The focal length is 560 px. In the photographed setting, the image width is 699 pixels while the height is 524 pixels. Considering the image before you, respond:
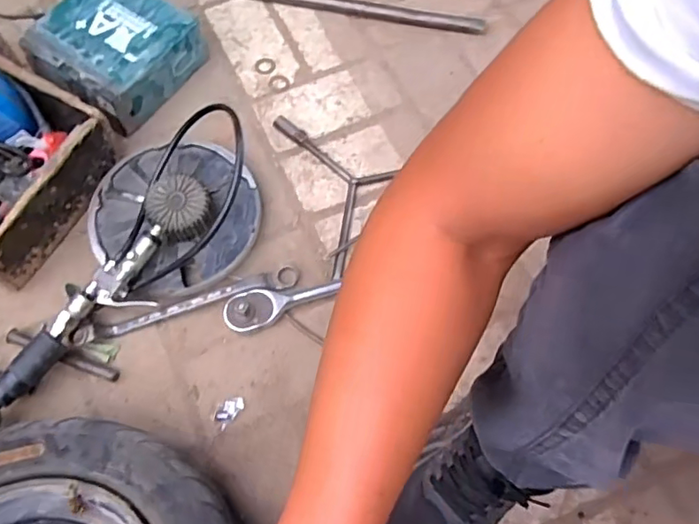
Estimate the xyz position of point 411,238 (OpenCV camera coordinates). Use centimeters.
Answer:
(2.9, -1.2, 28.7)

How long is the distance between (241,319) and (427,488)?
249mm

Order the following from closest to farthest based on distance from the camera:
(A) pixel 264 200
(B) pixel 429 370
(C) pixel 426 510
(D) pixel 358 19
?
(B) pixel 429 370
(C) pixel 426 510
(A) pixel 264 200
(D) pixel 358 19

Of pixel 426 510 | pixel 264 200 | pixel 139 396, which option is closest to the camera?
pixel 426 510

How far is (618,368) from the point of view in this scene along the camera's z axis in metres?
0.221

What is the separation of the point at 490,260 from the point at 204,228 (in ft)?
1.278

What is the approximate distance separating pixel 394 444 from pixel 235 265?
38.3cm

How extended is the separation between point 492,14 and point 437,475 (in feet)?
2.145

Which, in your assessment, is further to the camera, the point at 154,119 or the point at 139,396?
the point at 154,119

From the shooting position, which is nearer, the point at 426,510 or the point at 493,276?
the point at 493,276

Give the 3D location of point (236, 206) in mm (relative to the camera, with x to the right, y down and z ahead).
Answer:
(-133, -64, 630)

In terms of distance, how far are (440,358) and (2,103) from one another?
58.0 cm

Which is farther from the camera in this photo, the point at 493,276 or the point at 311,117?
the point at 311,117

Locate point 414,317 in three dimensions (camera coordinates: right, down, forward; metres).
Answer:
(0.031, 0.028, 0.291)

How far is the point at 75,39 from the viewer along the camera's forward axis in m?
0.668

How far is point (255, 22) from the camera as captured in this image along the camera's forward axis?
80.6cm

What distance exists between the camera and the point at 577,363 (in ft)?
0.801

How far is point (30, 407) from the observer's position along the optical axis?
0.553 meters

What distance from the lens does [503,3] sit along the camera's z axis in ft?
2.785

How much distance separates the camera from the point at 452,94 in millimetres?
762

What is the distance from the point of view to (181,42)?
2.257 ft

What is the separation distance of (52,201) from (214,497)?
0.370 m

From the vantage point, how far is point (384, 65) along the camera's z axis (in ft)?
2.552
